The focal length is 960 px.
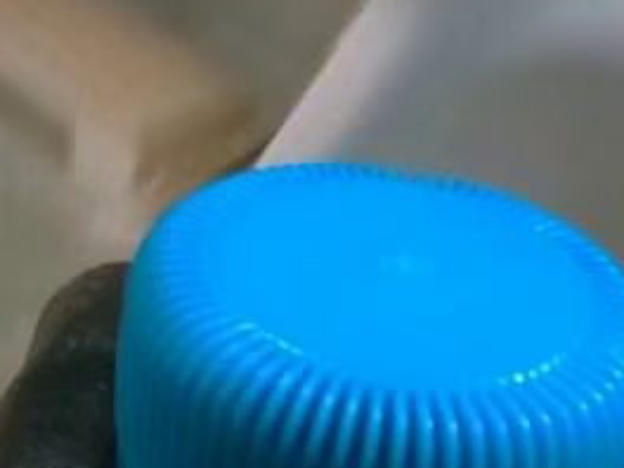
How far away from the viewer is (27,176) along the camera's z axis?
35.4cm

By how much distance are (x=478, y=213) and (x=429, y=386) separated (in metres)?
0.02

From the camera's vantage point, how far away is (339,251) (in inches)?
2.55

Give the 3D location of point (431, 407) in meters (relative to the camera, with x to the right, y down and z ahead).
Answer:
(0.007, 0.010, 0.055)

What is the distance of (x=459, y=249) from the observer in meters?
0.07

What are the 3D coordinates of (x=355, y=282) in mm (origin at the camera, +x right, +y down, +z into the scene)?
(3, 3, 63)

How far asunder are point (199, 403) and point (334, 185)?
2.3 cm

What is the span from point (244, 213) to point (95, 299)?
1.8 cm

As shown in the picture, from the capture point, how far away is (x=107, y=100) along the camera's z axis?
1.104 feet

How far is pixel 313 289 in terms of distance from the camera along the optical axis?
0.06m

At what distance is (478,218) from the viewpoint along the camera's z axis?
0.07 metres

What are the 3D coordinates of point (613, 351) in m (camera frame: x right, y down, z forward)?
(0.019, 0.007, 0.062)

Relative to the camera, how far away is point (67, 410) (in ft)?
0.22

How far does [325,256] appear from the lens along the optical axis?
6.4 centimetres

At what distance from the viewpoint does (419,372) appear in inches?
2.23
